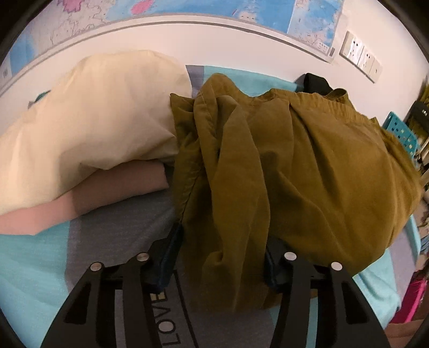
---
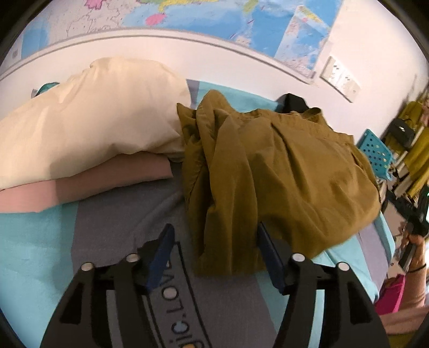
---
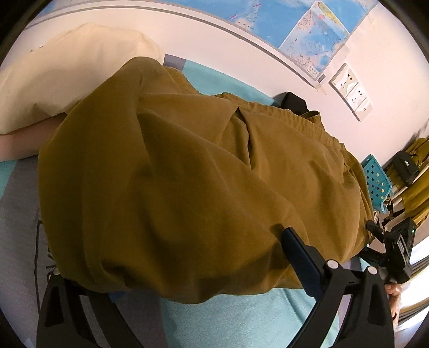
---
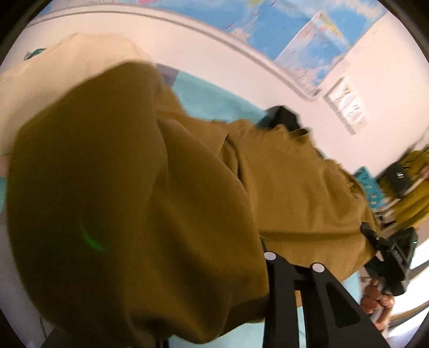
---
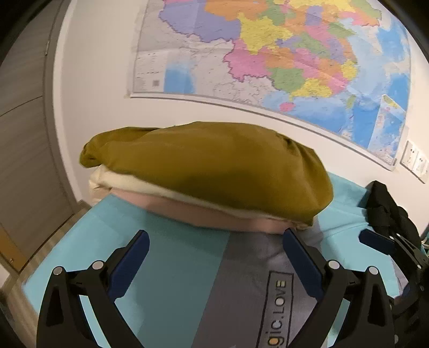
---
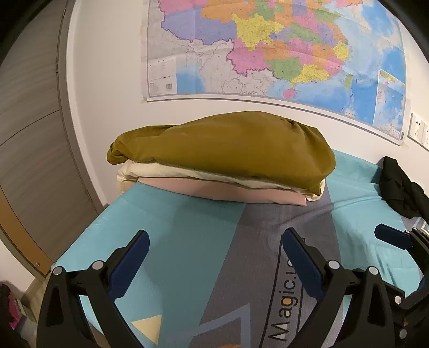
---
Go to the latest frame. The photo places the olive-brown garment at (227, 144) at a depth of 25 cm.
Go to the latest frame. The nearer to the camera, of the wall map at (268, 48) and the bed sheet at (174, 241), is the bed sheet.
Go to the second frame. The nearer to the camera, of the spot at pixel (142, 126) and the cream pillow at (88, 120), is the cream pillow at (88, 120).
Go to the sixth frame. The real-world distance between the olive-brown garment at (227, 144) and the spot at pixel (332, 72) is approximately 37 cm.
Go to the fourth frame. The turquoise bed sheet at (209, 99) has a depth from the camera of 31 cm.
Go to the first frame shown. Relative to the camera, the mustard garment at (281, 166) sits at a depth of 11 cm.
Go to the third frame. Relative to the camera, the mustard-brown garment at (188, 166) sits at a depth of 8 cm.
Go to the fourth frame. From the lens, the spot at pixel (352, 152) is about 50 cm away.
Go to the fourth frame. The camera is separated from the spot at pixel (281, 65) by 26 cm.
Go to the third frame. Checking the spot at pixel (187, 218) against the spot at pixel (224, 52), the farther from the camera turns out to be the spot at pixel (224, 52).
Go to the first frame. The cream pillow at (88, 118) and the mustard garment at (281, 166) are 15 cm apart.
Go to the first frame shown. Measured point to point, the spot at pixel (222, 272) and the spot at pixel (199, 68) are 32 cm apart.
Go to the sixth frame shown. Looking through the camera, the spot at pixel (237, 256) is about 20 cm away.
